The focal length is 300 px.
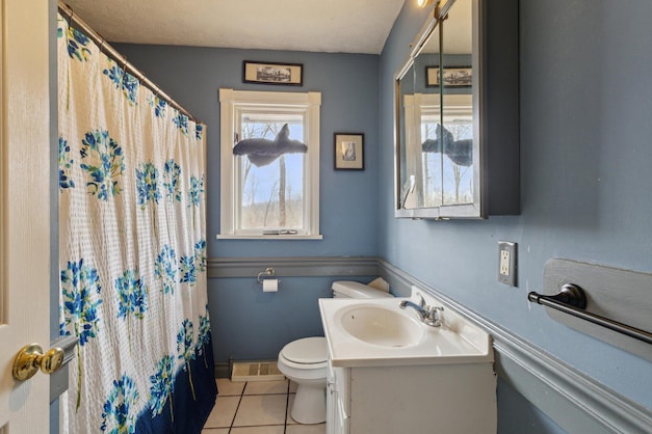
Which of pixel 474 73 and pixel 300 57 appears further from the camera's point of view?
pixel 300 57

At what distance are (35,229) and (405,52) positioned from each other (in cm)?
180

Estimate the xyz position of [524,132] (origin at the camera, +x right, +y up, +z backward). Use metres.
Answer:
(0.53, 0.23, -0.80)

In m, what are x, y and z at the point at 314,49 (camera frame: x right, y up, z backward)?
(-0.08, 1.24, -2.21)

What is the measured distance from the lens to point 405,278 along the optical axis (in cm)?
169

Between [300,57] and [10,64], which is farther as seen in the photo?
[300,57]

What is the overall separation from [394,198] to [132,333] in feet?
4.82

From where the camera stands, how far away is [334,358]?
3.02 feet

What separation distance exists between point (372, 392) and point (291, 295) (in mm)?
1390

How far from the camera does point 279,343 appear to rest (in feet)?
7.39

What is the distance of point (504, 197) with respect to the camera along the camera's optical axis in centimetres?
81

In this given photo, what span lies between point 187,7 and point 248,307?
6.54 feet

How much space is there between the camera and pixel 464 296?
1.10 meters

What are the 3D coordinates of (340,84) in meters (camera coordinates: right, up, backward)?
(0.11, 1.00, -2.27)

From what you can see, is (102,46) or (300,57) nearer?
(102,46)

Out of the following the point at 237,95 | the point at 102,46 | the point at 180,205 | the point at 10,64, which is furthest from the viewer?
the point at 237,95

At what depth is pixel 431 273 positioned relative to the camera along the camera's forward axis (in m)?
1.39

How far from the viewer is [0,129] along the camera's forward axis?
0.53 meters

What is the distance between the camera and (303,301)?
89.2 inches

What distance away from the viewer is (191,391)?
1.79 m

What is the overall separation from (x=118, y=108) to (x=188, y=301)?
1.14m

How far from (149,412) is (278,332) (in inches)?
39.0

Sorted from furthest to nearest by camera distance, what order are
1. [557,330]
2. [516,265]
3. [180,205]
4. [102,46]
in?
[180,205] > [102,46] > [516,265] > [557,330]
